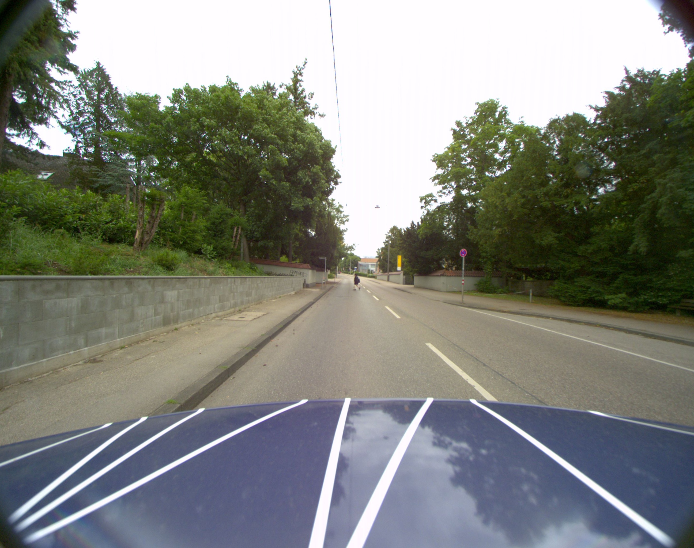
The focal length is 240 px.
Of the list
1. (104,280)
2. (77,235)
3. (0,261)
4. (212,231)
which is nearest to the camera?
(0,261)

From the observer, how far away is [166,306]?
5242 mm

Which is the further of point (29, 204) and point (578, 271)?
point (578, 271)

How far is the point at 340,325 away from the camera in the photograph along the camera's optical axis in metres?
7.80

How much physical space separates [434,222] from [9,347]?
25219 mm

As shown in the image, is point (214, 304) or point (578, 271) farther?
point (578, 271)

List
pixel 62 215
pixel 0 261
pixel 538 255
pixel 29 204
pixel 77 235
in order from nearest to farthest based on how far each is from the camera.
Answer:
1. pixel 0 261
2. pixel 29 204
3. pixel 62 215
4. pixel 77 235
5. pixel 538 255

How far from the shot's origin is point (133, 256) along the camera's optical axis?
763 centimetres

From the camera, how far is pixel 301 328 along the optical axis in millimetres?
7427

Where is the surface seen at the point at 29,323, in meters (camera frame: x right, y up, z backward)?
(-3.90, -0.57, -2.98)

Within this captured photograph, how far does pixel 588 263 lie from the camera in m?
12.8

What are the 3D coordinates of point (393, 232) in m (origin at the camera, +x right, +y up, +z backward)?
(11.10, 11.06, -60.55)

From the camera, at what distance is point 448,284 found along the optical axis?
22.2 m

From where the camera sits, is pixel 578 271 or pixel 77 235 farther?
pixel 578 271

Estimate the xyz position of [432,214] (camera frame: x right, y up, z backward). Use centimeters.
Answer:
(786, 580, -2279)

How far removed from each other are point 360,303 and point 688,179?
12818 mm

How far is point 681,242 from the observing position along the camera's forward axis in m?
10.1

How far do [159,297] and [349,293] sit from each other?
15377mm

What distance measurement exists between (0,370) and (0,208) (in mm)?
4813

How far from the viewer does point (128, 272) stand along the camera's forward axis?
21.2 ft

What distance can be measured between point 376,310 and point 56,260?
943 centimetres

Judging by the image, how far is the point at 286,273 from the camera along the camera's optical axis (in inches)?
900

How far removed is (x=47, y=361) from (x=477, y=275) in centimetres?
2497
